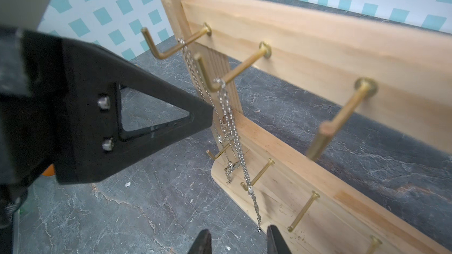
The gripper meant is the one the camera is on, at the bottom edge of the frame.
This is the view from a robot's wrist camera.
tcp to the gold hook near column 176, row 48 along the approach axis, how far
Give it in inches.
Answer: 1.5 inches
left/right + up/down from the gripper axis to the gold hook near column 176, row 48
Give it in inches.
Answer: left: 1.2 inches; up: 3.4 inches
